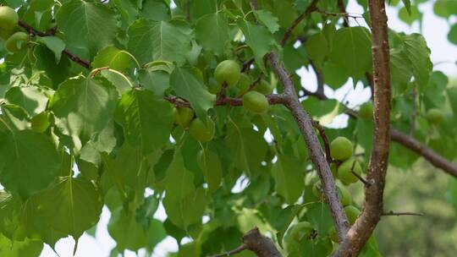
Quick one: depth of the thick tree branch at (311, 146)? Answer in m.
It's 1.29 meters away.

Quick one: depth of the green leaf at (183, 195)? Answer in m.
It's 1.45 meters away.

Quick one: depth of the point at (9, 27)? Answer in m.
It's 1.29 meters away.

Quick one: depth of the green fruit at (297, 235)? Answer in m.
It's 1.39 meters away.

Quick one: depth of the small twig at (52, 33)? Answer in m.
It's 1.33 meters away.

Quick one: depth of the point at (153, 203)? Answer in m.
It's 1.77 meters away.

How much distance separates the camera from the point at (202, 9)? Answer in m.
1.40 meters, roughly.

Find the distance between the point at (30, 183) and the camera. Answer in m.
It's 1.13 meters away.

